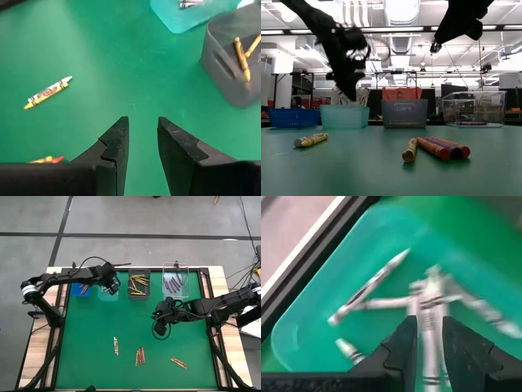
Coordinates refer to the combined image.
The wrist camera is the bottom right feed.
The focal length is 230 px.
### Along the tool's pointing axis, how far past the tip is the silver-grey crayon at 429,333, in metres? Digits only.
0.061

